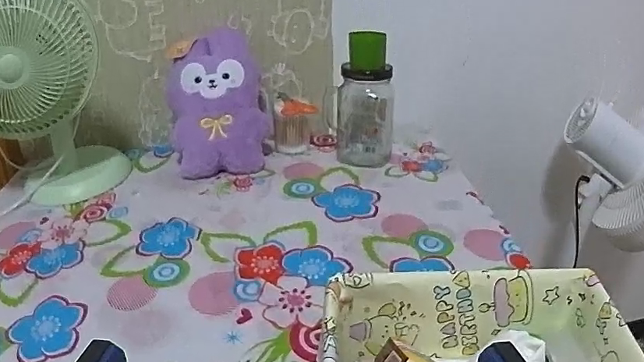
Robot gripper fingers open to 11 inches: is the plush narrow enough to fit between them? yes
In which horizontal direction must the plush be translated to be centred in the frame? right
